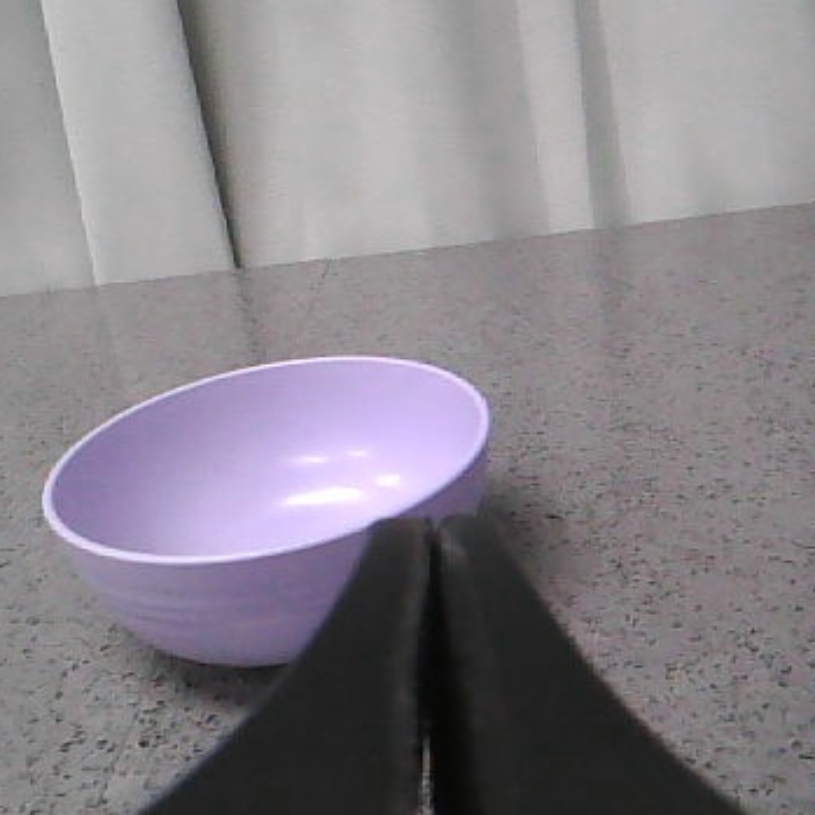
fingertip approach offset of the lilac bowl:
23.8 cm
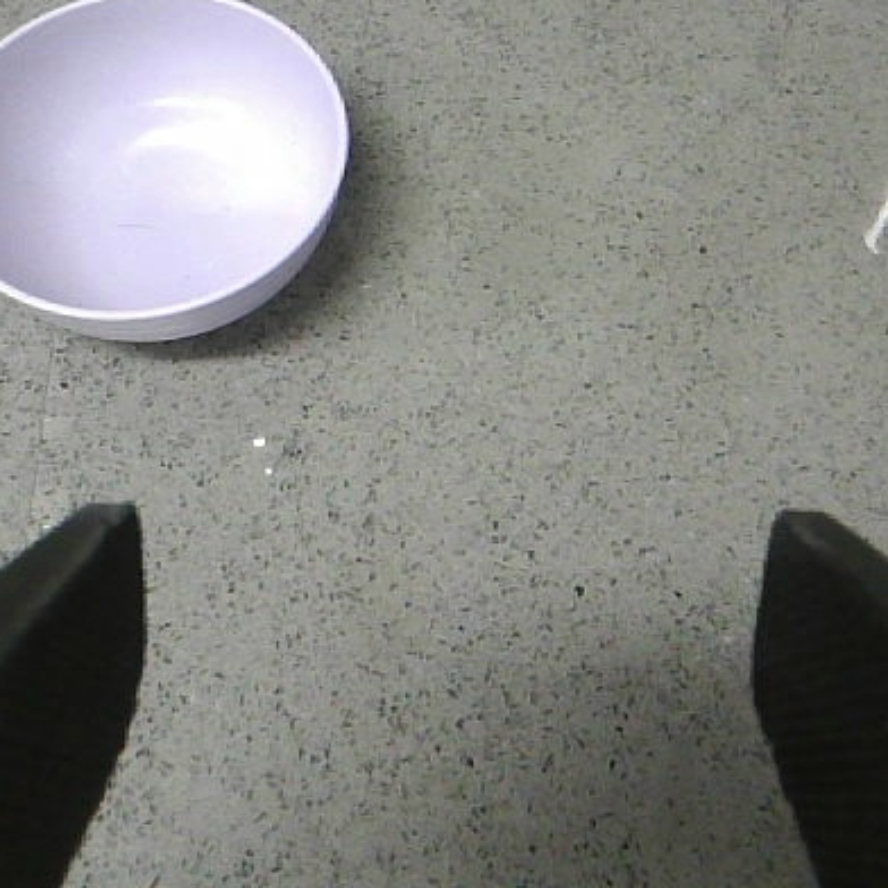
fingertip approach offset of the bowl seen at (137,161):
30.8 cm
